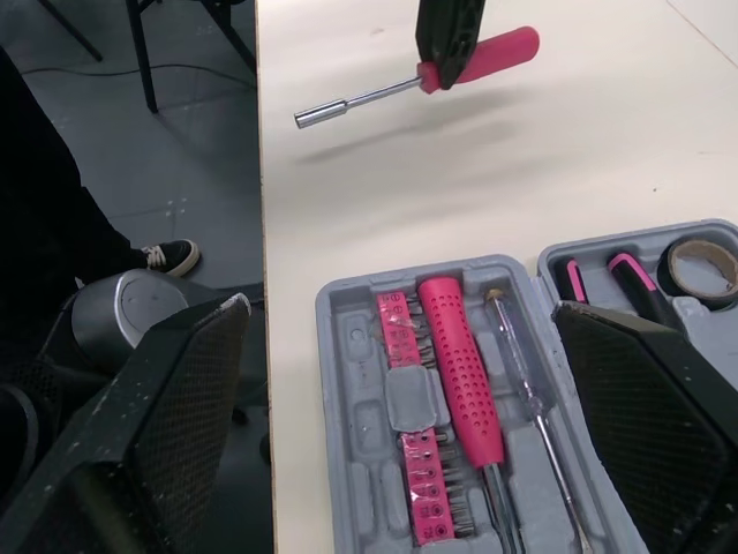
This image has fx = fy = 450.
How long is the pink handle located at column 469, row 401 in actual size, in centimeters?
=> 10.0 centimeters
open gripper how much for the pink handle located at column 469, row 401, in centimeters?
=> 2.2 centimeters
